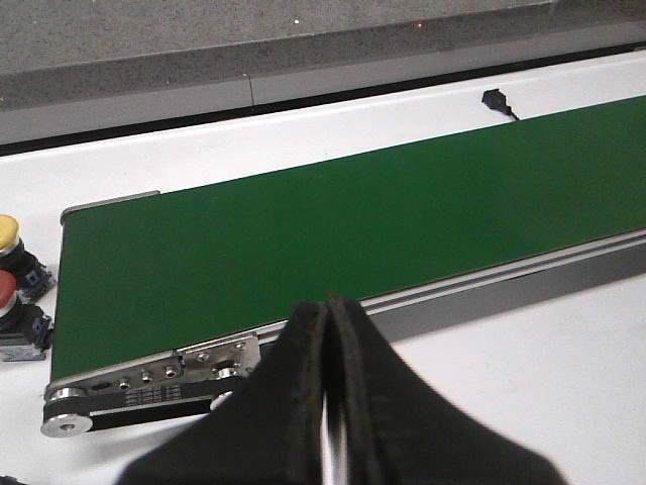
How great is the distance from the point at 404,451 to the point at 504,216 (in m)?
0.372

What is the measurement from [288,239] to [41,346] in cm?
20.8

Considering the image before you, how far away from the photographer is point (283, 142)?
0.575 metres

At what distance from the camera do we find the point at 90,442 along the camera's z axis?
354mm

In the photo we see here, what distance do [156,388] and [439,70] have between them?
1.672 ft

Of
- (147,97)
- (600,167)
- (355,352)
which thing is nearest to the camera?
(355,352)

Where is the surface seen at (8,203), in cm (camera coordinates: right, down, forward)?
(-32.0, -1.9, 51.1)

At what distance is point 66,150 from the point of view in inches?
22.24

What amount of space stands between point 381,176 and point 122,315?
234 mm

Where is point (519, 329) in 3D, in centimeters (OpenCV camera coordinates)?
(16.1, 8.9, 41.4)

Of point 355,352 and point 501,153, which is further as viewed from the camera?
point 501,153

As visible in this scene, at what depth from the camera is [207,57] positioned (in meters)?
0.541

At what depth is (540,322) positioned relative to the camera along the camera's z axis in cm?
41.8

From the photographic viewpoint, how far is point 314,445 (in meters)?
0.067

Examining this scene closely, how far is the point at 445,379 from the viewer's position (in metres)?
0.387

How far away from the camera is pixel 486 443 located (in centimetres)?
6.0

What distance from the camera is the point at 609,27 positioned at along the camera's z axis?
63.9 cm

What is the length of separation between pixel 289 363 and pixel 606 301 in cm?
43.0

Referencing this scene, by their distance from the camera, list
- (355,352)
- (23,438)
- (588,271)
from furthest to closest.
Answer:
1. (588,271)
2. (23,438)
3. (355,352)

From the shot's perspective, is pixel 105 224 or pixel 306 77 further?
pixel 306 77

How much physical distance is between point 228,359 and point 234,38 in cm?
39.3

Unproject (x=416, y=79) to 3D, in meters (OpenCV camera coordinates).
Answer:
(0.119, -0.185, 0.645)

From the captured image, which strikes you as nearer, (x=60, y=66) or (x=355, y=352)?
(x=355, y=352)
